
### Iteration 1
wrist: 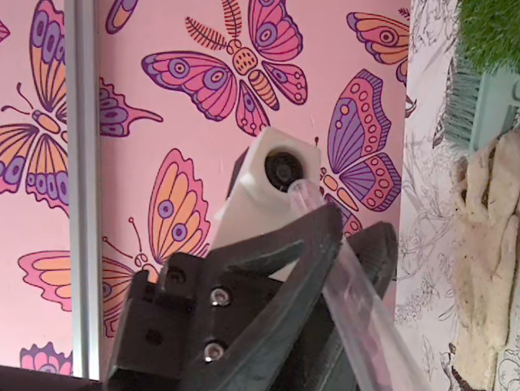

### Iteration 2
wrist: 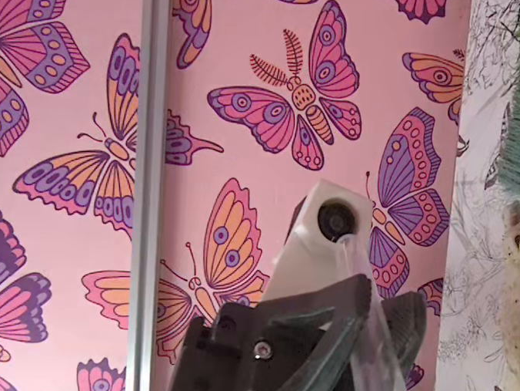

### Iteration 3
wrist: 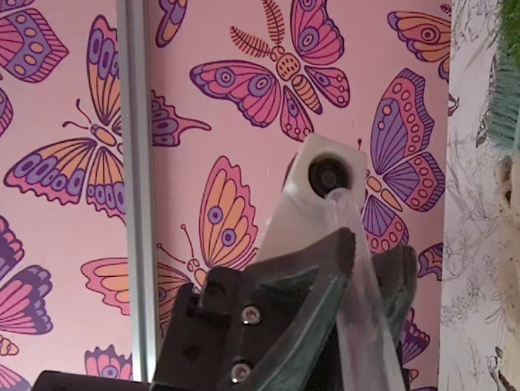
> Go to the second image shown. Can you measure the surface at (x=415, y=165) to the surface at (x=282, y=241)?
roughly 8.5 inches
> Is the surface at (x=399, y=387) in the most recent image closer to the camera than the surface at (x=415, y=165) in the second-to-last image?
yes
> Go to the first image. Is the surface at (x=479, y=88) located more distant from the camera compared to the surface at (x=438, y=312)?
no
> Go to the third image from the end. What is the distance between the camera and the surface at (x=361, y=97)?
roughly 29.6 inches
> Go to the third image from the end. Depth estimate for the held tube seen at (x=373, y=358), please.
roughly 4.9 inches
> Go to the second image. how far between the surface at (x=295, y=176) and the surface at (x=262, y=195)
roughly 2.1 inches
